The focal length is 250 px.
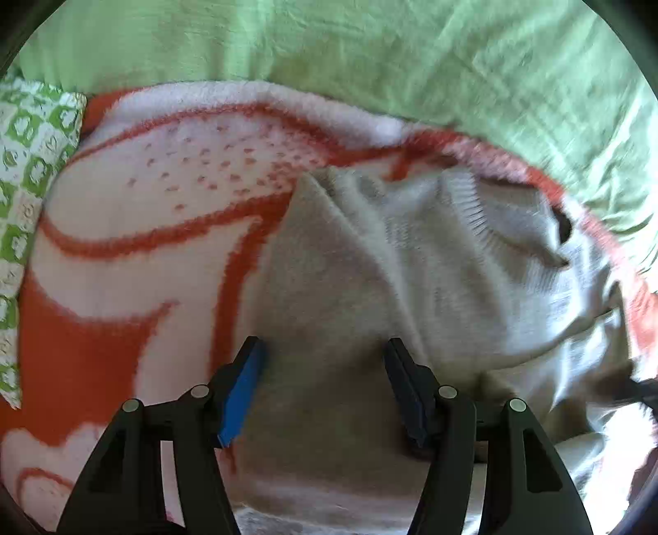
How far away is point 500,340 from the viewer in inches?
4.94

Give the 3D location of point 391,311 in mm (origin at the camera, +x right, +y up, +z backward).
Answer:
(32, -17, -120)

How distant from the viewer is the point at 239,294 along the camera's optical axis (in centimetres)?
15.3

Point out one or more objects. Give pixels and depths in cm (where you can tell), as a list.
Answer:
- light green sheet (370, 49)
- small grey knitted sweater (411, 263): 14.4 cm

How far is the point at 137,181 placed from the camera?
0.175 meters

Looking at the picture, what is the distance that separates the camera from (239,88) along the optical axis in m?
0.162

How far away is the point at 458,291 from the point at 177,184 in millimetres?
225

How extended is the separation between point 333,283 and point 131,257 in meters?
0.164

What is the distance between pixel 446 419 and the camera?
62 mm

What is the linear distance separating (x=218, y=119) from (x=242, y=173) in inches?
2.64

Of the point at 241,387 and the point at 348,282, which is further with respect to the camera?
the point at 348,282

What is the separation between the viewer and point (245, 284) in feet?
0.507

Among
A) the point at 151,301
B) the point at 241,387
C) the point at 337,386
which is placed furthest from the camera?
the point at 151,301

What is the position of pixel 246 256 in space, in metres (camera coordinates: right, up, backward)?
(-0.052, 0.013, -0.161)

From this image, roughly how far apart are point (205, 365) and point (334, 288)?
0.094 metres

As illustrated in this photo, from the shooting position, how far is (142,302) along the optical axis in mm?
149

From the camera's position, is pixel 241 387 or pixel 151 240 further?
pixel 151 240

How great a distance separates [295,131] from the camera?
0.188 meters
